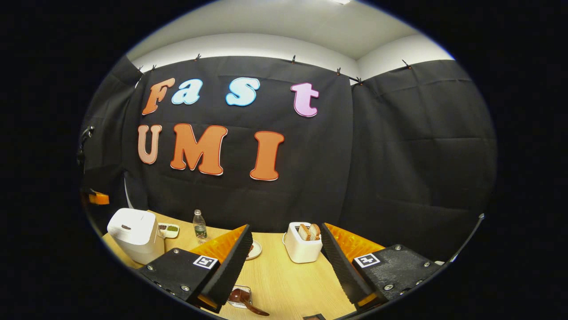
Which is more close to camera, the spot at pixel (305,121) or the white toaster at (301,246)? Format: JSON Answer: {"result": "white toaster at (301,246)"}
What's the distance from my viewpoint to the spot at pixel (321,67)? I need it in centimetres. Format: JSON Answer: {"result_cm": 82.4}
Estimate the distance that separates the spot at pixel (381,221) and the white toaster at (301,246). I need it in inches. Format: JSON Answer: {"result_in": 17.5}
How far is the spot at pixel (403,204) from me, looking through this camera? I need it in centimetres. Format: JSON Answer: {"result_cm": 47.3}
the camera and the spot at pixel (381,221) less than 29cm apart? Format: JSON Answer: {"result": false}
